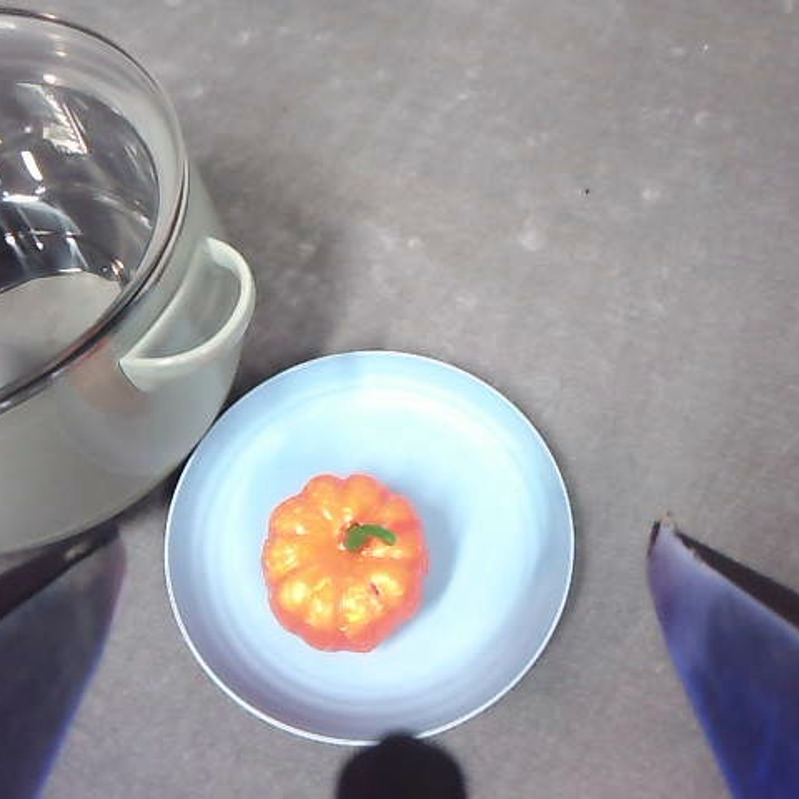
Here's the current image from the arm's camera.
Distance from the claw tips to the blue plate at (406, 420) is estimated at 0.29 meters.
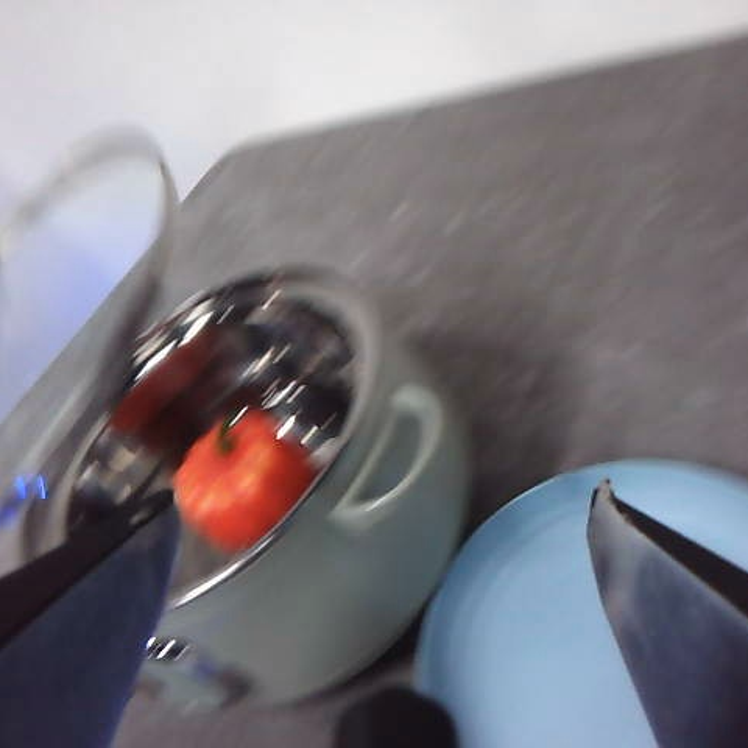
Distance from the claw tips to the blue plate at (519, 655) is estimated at 0.26 meters.
